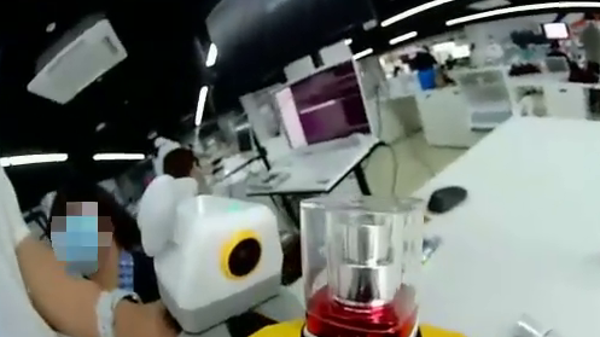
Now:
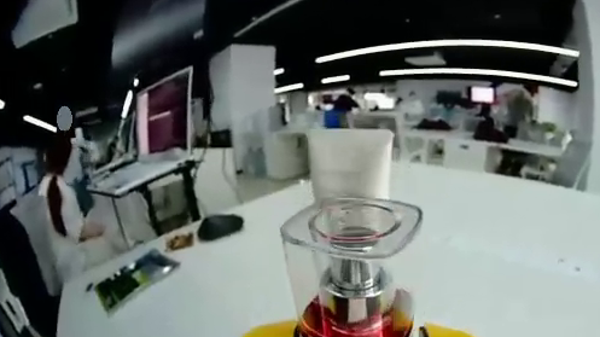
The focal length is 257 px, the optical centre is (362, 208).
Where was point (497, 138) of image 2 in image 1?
[591, 79]
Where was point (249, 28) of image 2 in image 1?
hidden
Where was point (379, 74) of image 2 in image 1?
[446, 24]
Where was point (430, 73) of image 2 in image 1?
[494, 14]
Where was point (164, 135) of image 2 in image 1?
[331, 124]
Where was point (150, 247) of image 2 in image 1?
hidden
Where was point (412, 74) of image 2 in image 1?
[477, 18]
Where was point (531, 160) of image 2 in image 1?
out of view
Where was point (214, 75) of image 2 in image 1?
hidden
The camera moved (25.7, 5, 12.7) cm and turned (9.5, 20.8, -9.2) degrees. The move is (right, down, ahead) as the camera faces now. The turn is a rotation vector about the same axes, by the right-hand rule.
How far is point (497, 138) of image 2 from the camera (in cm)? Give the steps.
Match in image 1: (591, 79)
Lens distortion: too large to triangulate
Depth by eye ≈ 199.5 cm
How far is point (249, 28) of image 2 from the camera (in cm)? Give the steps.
Match in image 1: hidden, so can't triangulate
Depth by eye ≈ 309.7 cm
